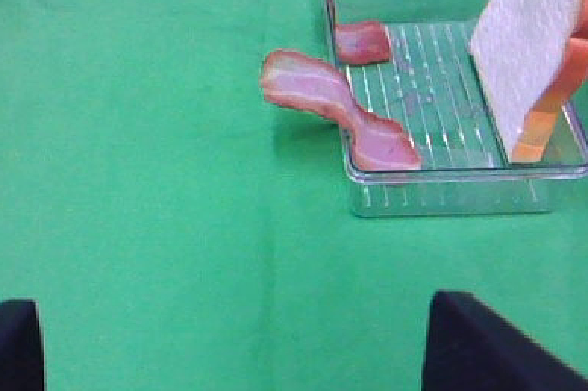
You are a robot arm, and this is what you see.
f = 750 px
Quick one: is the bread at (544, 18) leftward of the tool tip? nope
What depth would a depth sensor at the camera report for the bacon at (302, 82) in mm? 425
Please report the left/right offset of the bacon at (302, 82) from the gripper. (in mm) 45 to the right
